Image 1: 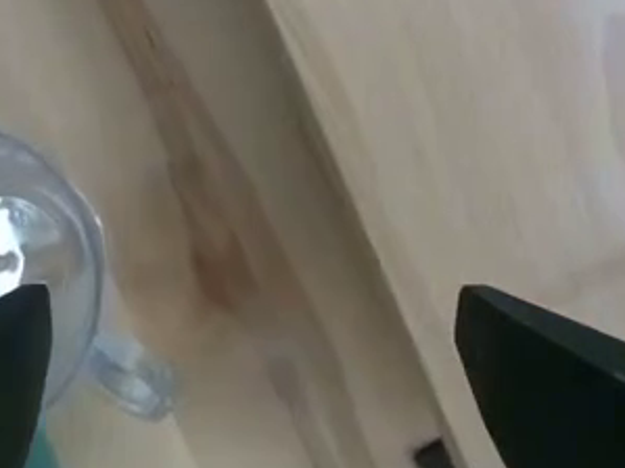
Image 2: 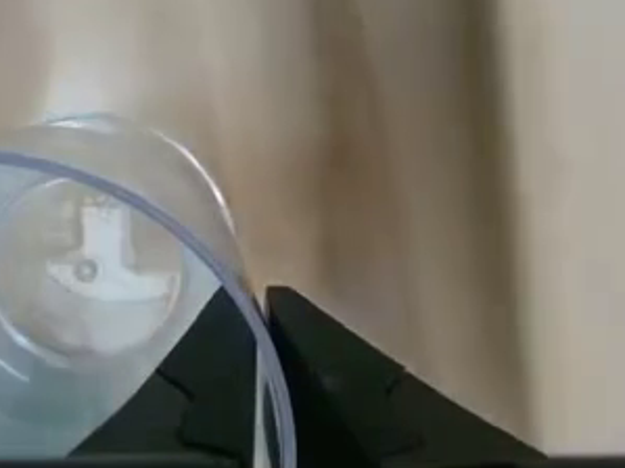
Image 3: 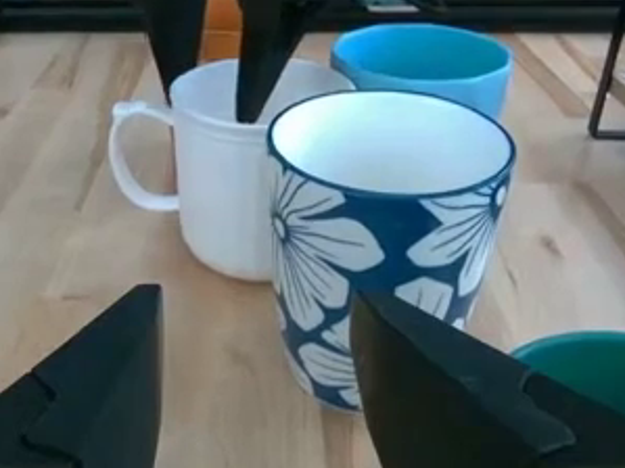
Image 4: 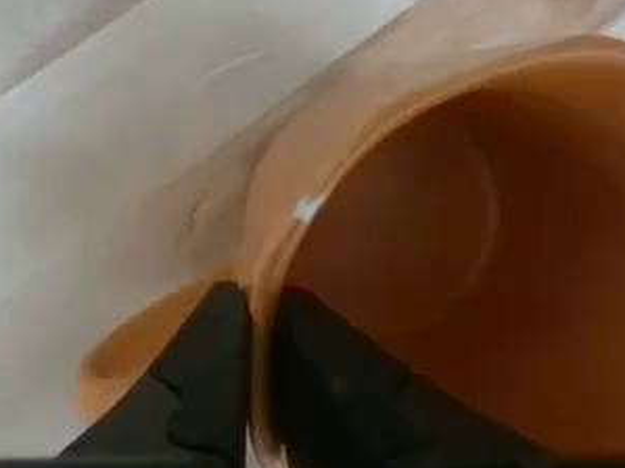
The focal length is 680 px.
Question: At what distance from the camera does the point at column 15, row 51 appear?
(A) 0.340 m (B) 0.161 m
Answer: (B) 0.161 m

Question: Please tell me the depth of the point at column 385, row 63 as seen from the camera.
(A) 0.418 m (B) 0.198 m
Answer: (B) 0.198 m

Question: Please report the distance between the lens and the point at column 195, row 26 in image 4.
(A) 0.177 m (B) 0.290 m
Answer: (A) 0.177 m

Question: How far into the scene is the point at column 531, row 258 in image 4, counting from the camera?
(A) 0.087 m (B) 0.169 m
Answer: (B) 0.169 m

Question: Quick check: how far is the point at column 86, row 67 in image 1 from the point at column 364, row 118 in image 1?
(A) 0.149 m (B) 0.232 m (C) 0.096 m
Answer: (C) 0.096 m

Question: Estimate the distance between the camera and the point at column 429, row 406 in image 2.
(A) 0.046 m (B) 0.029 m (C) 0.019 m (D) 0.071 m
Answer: (D) 0.071 m

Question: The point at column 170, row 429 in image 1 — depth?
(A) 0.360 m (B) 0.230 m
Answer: (B) 0.230 m

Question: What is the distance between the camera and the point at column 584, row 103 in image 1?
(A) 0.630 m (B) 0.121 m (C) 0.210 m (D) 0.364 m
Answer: (C) 0.210 m

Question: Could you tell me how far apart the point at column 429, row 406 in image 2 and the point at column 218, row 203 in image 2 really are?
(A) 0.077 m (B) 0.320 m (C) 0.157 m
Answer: (C) 0.157 m

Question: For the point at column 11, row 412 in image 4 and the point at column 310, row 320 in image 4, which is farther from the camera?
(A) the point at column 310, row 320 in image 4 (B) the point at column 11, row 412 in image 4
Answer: (B) the point at column 11, row 412 in image 4

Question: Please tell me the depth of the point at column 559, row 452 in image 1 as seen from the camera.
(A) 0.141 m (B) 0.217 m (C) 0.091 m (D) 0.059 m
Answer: (C) 0.091 m

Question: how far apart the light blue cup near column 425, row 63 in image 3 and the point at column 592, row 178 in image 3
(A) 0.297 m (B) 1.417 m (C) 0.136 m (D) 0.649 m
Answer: (C) 0.136 m

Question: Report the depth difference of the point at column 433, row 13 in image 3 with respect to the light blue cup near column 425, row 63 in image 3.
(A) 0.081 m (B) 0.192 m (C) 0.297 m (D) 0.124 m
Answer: (C) 0.297 m

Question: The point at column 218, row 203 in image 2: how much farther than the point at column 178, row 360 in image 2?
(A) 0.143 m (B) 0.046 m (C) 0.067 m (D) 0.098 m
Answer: (A) 0.143 m

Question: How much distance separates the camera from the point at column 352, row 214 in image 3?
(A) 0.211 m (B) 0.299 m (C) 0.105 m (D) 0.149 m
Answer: (A) 0.211 m

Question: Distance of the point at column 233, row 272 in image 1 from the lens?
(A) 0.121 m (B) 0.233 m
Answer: (B) 0.233 m

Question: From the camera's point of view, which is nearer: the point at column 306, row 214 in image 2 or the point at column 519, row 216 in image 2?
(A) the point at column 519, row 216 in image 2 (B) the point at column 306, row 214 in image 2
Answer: (A) the point at column 519, row 216 in image 2

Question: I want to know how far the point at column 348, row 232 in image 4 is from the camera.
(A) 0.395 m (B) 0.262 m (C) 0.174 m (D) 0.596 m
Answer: (C) 0.174 m

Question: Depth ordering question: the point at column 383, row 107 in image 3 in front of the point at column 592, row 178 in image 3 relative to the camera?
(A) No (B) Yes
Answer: (B) Yes

